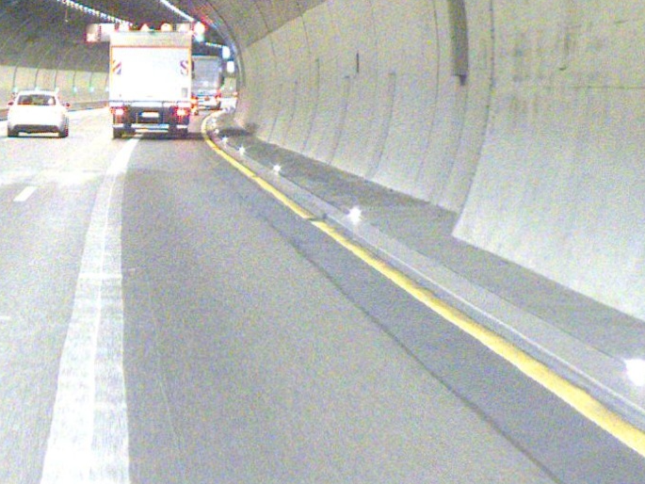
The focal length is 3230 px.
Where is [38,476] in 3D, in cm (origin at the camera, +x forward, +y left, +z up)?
(1243, 110, -90)

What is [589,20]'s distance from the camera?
25.3 metres

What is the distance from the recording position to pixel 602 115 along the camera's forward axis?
24447 mm

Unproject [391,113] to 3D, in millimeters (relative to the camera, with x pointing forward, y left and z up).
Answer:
(52292, -1107, 2073)

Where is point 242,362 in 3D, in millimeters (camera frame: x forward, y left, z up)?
(17685, 437, -650)

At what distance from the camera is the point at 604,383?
642 inches

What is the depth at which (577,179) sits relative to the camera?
25.0 meters

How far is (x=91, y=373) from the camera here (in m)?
16.9

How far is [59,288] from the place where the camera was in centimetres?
2361

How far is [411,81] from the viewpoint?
159 ft

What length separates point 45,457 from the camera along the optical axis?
13.1 metres

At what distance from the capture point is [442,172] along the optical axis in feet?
132

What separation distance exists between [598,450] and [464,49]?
1047 inches
